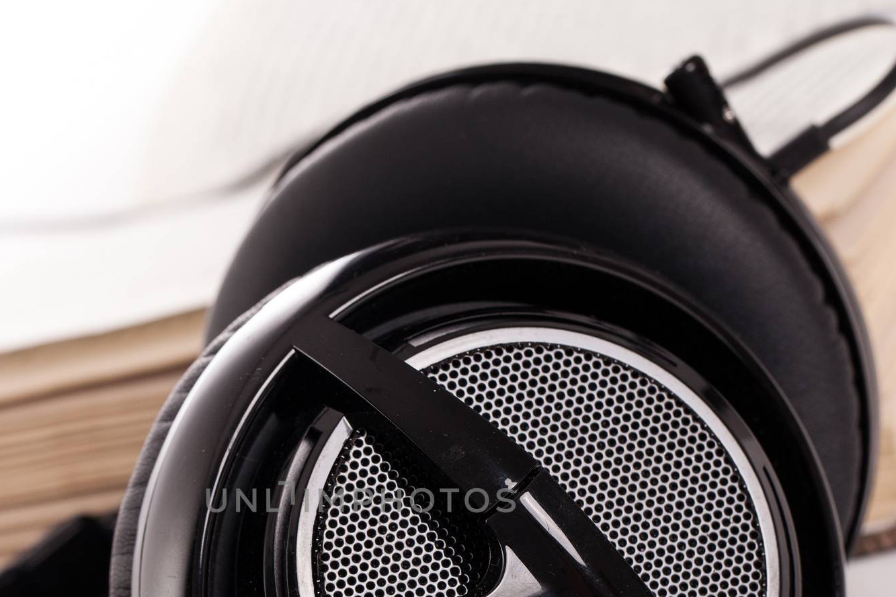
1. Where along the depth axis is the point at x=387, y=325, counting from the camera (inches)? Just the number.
7.7
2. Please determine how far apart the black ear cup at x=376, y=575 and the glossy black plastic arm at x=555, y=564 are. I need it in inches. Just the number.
0.8
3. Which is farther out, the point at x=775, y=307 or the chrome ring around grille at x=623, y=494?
point at x=775, y=307
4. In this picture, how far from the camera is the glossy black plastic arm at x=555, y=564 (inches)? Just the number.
7.1
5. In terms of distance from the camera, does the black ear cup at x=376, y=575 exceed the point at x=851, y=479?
no
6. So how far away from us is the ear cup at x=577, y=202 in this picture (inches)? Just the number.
8.9
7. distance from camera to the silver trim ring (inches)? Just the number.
7.9
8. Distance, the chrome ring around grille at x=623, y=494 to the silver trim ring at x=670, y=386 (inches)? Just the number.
0.7
